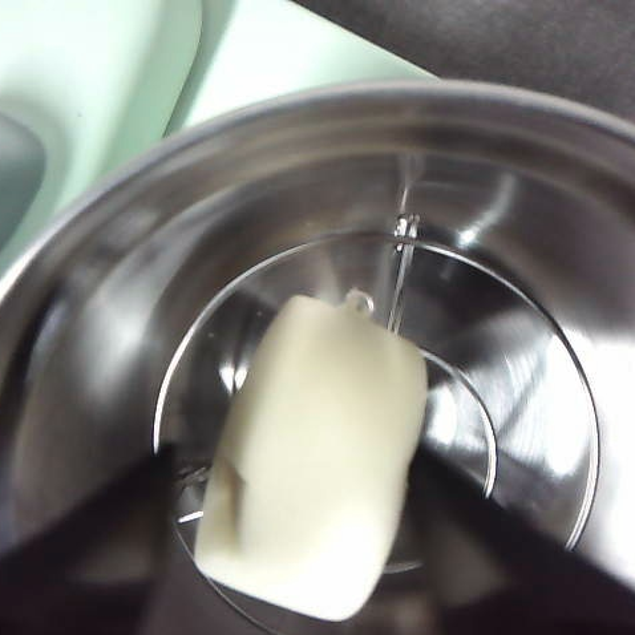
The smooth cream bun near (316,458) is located 1.6 cm from the end effector's fingertips.
